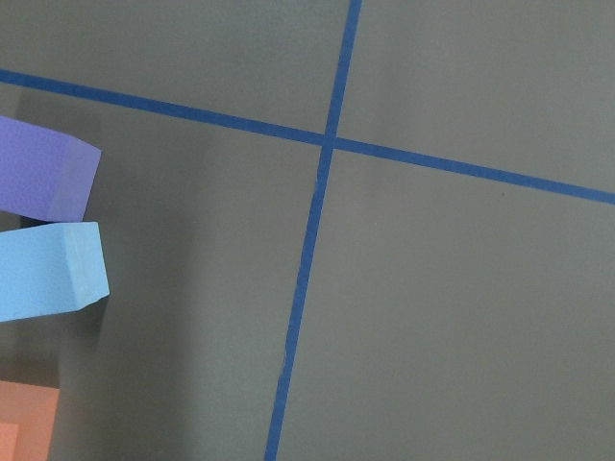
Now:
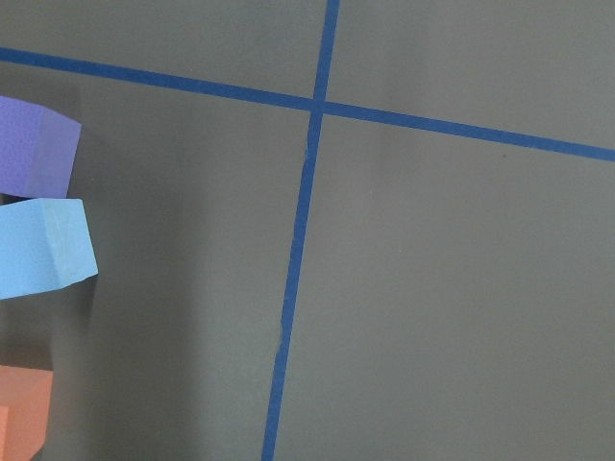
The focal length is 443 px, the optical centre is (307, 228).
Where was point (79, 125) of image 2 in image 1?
[99, 151]
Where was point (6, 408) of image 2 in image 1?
[15, 426]
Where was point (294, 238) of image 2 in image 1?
[301, 266]
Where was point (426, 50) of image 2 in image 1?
[432, 93]
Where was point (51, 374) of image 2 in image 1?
[57, 391]
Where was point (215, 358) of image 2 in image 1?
[220, 381]
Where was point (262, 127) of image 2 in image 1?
[275, 159]
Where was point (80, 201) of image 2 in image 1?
[96, 224]
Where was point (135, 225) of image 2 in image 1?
[149, 248]
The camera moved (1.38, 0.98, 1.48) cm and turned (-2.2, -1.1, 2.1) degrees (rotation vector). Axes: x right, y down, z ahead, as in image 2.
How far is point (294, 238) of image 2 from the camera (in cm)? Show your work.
Same point in image 1: (301, 266)
Lens distortion: small
Without the rotation = (301, 266) rotated by (2.2, 1.1, -2.1) degrees = (311, 249)
Shift in x = 311 − 294 = 17 px
Pixels from centre = 311 − 307 = 4 px
Depth = (focal length × move right − pixels from centre × move ahead) / shift = (443 × 1.38 − 4 × 1.48) / 17 = (611.34 − 5.92) / 17 = 605.42 / 17 = 35.6 cm
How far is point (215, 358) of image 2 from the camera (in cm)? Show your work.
Same point in image 1: (220, 381)
Lens distortion: small
Without the rotation = (220, 381) rotated by (2.2, 1.1, -2.1) degrees = (235, 365)
Shift in x = 235 − 215 = 20 px
Pixels from centre = 235 − 307 = -72 px
Depth = (focal length × move right − pixels from centre × move ahead) / shift = (443 × 1.38 − (-72) × 1.48) / 20 = (611.34 − (-106.56)) / 20 = 717.9 / 20 = 35.9 cm
